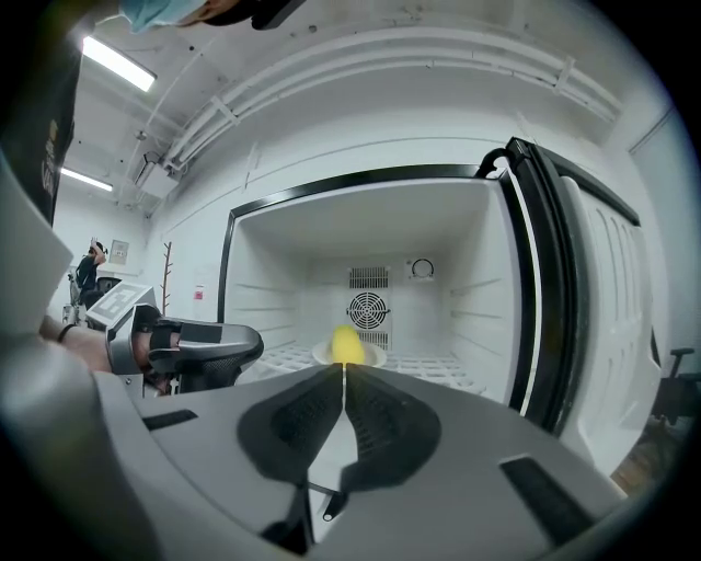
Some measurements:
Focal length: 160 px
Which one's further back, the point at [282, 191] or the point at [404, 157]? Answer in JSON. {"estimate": "point at [404, 157]"}
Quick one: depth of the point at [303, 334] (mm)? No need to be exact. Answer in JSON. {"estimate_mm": 400}
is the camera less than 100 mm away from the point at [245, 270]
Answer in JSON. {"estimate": false}
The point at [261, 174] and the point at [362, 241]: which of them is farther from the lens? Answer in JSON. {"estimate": "point at [261, 174]"}
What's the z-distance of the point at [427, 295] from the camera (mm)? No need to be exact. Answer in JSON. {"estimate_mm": 327}
